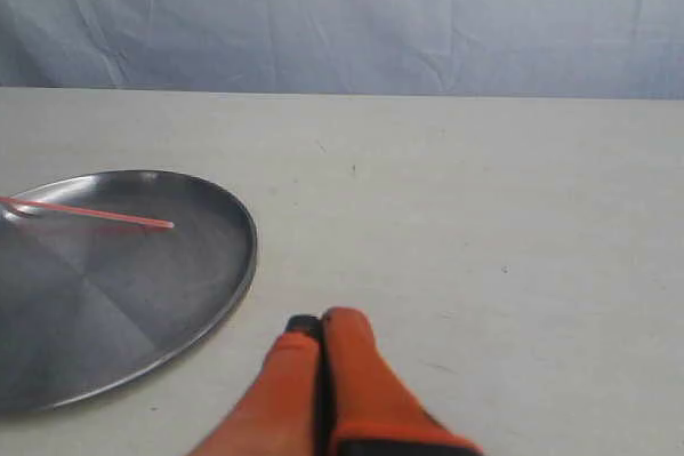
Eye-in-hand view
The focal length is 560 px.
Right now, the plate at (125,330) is 26.9 cm from the gripper tips.
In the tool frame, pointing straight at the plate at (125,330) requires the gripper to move down.
